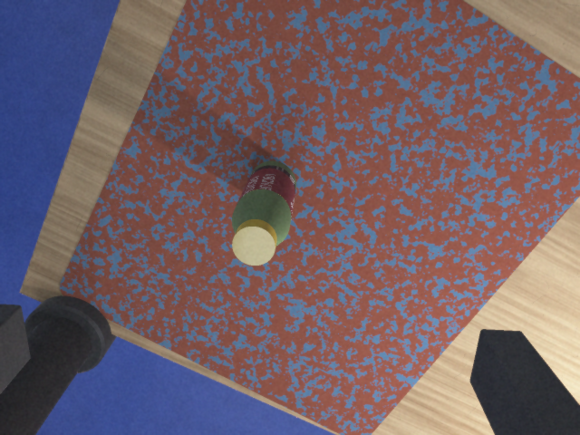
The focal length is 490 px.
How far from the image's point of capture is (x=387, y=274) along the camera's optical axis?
1.625 feet

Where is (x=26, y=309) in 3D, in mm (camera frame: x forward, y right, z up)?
(1345, -722, -252)

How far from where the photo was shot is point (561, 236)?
0.47 m

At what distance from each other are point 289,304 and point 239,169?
0.15 meters

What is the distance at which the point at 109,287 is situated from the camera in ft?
1.71

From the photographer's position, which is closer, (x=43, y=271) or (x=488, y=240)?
(x=488, y=240)

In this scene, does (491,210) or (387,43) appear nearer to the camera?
(387,43)

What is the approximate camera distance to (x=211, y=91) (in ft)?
1.44

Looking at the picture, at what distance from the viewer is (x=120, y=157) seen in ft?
1.53

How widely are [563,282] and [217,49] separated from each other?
0.40 m

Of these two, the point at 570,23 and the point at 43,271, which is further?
the point at 43,271

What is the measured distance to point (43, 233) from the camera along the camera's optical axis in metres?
0.50

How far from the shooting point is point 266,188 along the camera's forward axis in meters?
0.38

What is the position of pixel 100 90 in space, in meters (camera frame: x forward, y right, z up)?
(0.444, -0.172, 0.115)

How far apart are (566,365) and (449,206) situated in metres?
0.23

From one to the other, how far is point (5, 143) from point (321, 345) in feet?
3.30

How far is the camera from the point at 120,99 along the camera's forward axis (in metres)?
0.45
